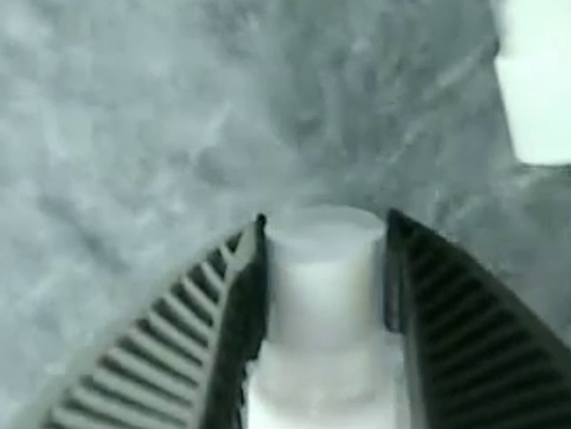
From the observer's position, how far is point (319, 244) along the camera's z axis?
12.4 cm

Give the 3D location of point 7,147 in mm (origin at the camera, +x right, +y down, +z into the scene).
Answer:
(-49, -12, 147)

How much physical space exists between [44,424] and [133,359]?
1.3 cm

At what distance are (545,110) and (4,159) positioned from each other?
95mm

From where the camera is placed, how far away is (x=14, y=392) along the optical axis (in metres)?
0.165

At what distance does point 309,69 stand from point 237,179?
0.024 m

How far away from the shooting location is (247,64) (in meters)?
0.136

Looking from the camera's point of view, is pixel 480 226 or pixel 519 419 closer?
pixel 519 419

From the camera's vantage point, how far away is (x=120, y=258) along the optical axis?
0.152 meters

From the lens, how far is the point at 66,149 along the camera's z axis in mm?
146

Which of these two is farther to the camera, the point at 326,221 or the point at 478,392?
the point at 326,221

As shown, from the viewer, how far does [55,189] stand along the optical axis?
0.149m

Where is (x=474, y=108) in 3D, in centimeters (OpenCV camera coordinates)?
(3.3, -1.8, 13.4)

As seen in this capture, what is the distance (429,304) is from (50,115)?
75mm

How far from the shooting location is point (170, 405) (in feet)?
0.314

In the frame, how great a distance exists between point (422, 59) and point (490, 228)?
3.3 centimetres

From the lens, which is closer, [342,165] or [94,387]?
[94,387]

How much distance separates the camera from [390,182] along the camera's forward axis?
14.1 cm

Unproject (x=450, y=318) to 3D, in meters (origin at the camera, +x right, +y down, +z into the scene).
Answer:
(0.022, 0.014, 0.107)

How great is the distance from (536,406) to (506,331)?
1.4 cm

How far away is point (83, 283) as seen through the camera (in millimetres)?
154
